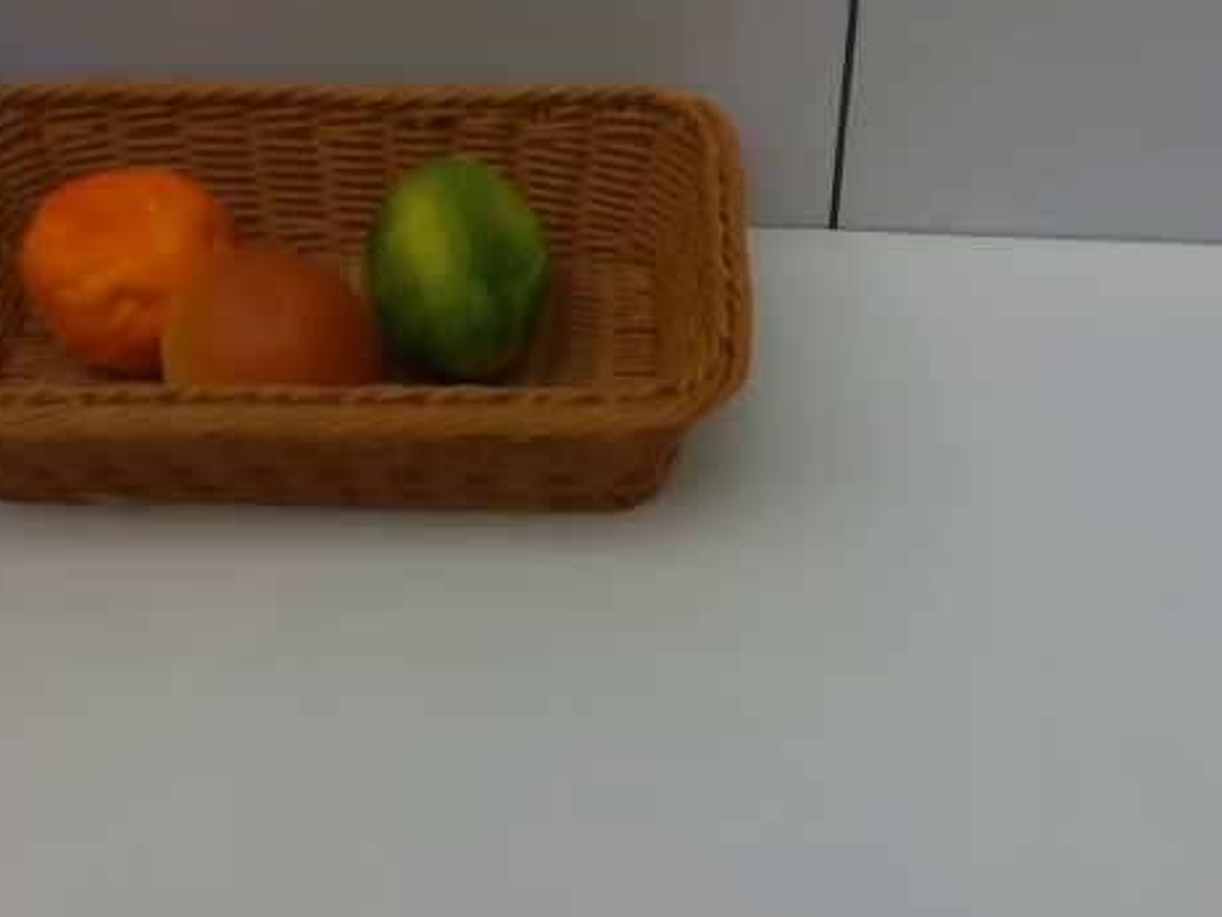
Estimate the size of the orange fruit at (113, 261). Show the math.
Actual size ≈ 6.9 cm
Edges: (64, 347), (166, 172)
Size in pixels = √((166 − 64)² + (347 − 172)²) = 203 px
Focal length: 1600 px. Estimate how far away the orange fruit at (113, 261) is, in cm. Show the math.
Depth = focal length × actual size ÷ size in pixels = 1600 × 6.9 ÷ 203 = 54.4 cm
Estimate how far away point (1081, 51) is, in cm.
59.6
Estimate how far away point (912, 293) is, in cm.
63.5
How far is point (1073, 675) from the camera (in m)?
0.502
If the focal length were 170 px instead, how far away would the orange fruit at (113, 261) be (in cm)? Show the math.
Depth = focal length × actual size ÷ size in pixels = 170 × 6.9 ÷ 203 = 5.8 cm
